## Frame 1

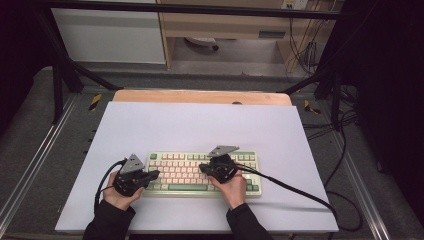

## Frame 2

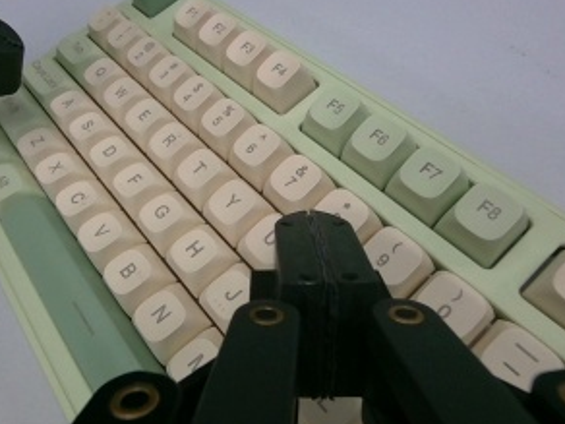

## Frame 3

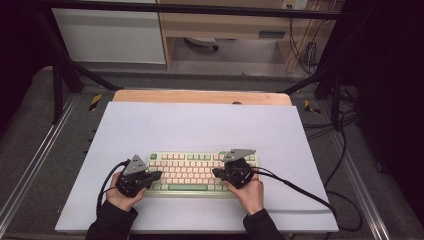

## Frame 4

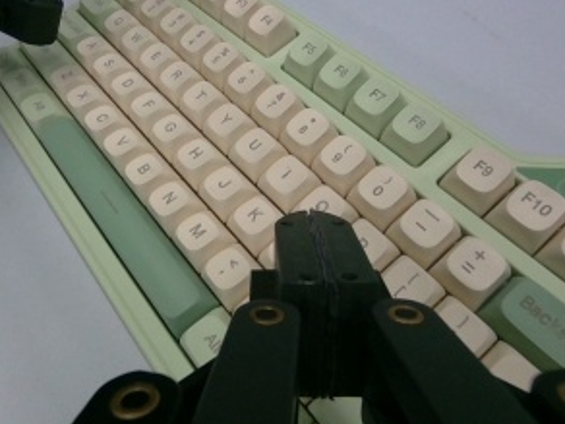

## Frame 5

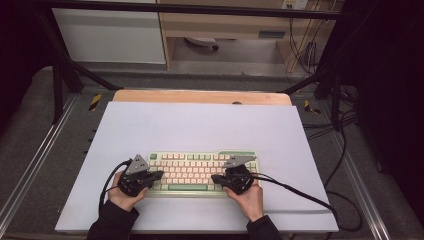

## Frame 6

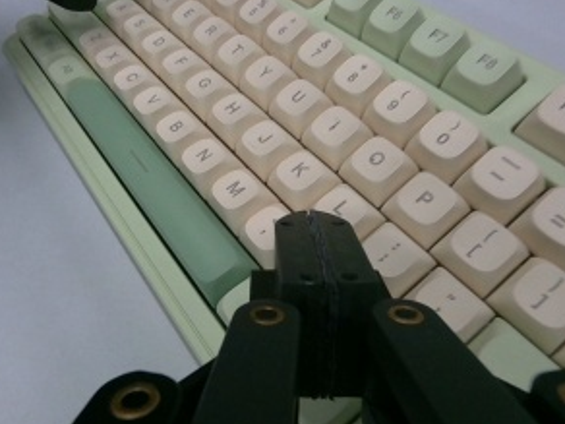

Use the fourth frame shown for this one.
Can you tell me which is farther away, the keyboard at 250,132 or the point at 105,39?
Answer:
The point at 105,39.
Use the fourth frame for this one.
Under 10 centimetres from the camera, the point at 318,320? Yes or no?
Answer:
Yes.
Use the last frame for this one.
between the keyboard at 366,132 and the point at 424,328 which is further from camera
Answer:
The keyboard at 366,132.
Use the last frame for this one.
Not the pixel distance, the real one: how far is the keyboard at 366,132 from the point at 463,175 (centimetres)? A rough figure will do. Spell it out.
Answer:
Three centimetres.
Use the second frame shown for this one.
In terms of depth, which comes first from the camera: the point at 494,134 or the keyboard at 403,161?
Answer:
The keyboard at 403,161.
